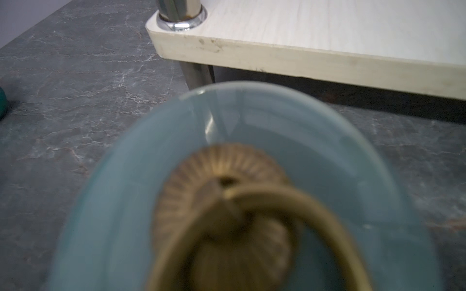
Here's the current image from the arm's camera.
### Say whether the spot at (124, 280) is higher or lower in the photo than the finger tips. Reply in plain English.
The spot at (124, 280) is lower in the photo.

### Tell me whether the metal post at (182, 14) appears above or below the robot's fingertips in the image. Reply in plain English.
The metal post at (182, 14) appears above the robot's fingertips in the image.

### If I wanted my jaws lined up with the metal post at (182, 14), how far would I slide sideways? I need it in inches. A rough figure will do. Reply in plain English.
Lining my fingers up with the metal post at (182, 14) takes a sideways move of 1 inch left.

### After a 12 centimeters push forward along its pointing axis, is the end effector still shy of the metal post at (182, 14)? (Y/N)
N

